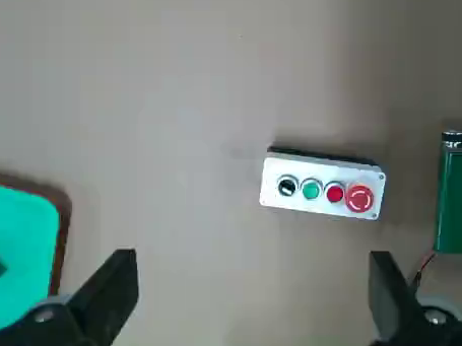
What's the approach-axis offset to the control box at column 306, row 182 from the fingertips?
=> 382 mm
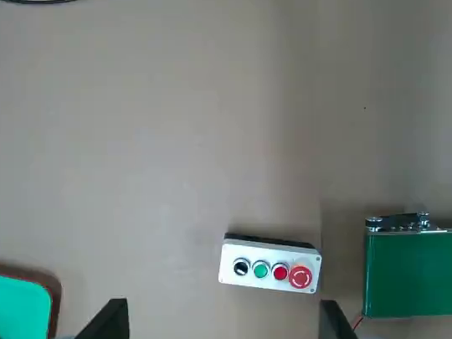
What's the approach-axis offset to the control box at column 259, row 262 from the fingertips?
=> 380 mm
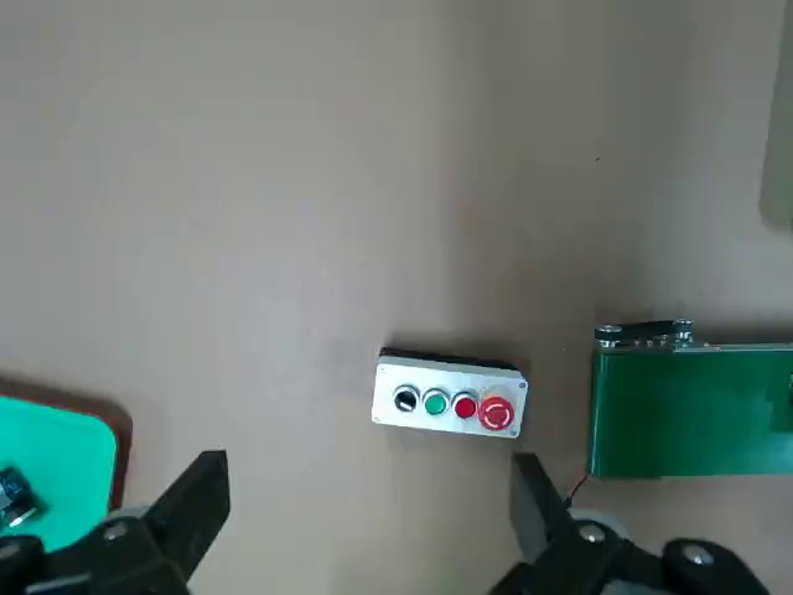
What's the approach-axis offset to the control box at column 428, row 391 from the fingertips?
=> 370 mm
